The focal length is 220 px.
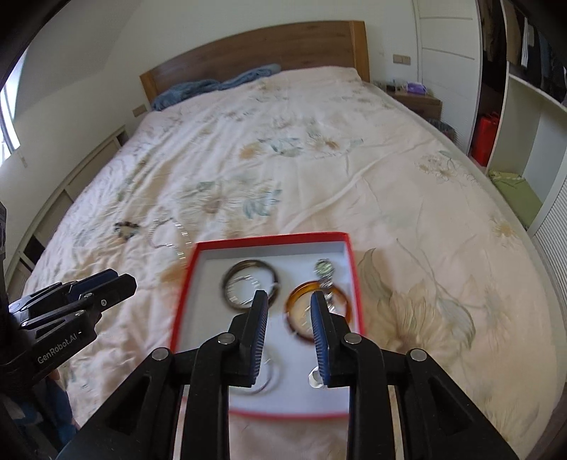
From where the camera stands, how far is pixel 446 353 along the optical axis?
0.17 metres

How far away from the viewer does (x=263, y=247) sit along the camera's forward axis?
285 mm

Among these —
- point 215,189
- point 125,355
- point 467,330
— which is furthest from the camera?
point 215,189

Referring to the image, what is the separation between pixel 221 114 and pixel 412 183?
867 mm

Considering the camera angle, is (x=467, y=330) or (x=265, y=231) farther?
(x=265, y=231)

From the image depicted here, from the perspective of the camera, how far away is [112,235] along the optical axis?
15.29 inches

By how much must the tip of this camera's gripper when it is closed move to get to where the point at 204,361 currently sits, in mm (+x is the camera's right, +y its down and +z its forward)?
(-30, 4, -67)

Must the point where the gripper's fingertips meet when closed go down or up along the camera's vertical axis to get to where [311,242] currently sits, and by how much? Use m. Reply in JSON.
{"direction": "up", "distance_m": 0.036}

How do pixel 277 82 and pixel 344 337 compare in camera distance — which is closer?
pixel 344 337

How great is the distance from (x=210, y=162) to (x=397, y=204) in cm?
45.4

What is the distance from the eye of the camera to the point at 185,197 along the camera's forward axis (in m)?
0.42

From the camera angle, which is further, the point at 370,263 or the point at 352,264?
the point at 370,263

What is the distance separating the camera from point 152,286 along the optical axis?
0.30 meters

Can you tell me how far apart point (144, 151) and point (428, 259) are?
3.547ft

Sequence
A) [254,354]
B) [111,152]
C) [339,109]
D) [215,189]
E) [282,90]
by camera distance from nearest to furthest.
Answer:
[254,354] < [215,189] < [339,109] < [282,90] < [111,152]

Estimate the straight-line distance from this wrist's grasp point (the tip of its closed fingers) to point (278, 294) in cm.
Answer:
13.5

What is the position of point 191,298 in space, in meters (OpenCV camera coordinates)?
(-0.126, 0.074, 0.258)

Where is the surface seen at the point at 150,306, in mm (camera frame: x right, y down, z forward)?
(-213, 101, 276)

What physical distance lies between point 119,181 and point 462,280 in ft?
3.33

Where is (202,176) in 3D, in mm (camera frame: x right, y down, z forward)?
(-208, -156, 479)

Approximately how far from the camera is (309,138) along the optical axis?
0.51 m

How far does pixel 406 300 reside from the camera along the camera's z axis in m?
0.22

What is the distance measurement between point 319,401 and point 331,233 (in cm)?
19.3

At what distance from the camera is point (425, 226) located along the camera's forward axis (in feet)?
0.89

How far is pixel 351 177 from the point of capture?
36.4cm

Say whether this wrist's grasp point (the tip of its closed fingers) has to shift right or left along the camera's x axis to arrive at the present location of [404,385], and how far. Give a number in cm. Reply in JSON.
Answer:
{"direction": "right", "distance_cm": 4.0}

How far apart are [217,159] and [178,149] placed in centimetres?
24.4
